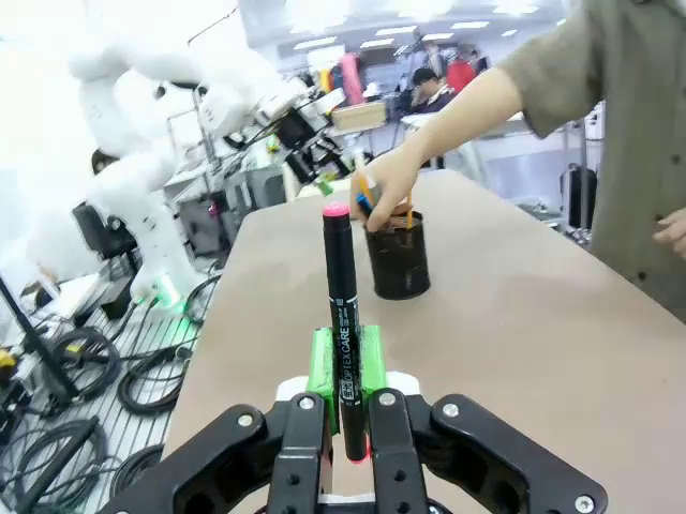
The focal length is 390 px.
How far is the holder at column 398, row 258 from where the picture was taken? Roughly is fine.
0.5 m
hey which is further back, the surface at column 60, row 199 or the surface at column 523, row 425
the surface at column 60, row 199
Is the surface at column 509, row 154 more in the foreground than the surface at column 192, row 394? (yes/no)
no
The surface at column 552, row 300 or the surface at column 384, row 93, which one's closer?
the surface at column 552, row 300
Straight-line distance, the holder at column 398, row 258 to the surface at column 192, row 394? Roughly is fine.
0.3 m
Let me know the depth of the surface at column 74, row 18. Roughly is fine.
2.4 m
